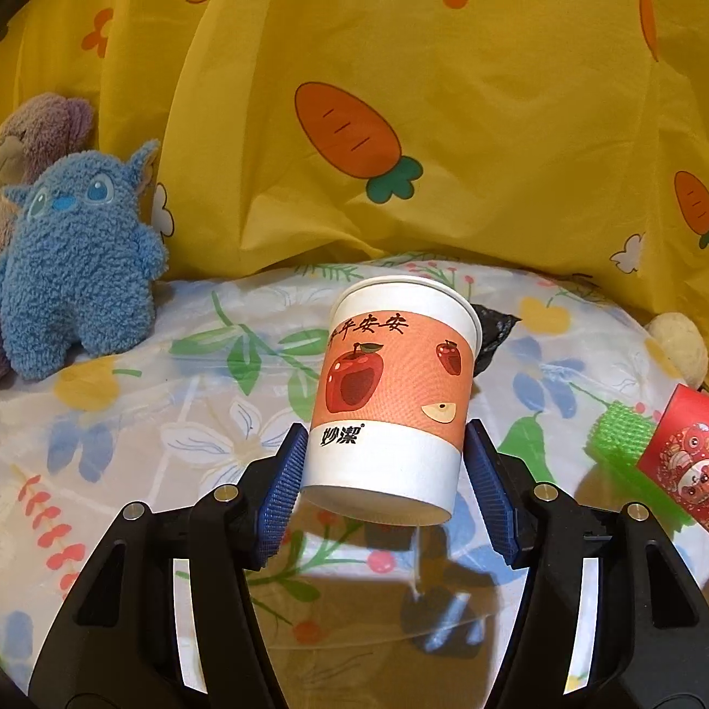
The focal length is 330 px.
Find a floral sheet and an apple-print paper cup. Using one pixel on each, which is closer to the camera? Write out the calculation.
Floral sheet: pixel (370, 614), depth ≈ 11.7 cm
Apple-print paper cup: pixel (389, 419), depth ≈ 9.7 cm
Compare the depths: 9.7 < 11.7
Closer: apple-print paper cup
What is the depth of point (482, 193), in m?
0.31
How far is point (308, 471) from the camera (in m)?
0.10
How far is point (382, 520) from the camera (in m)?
0.11
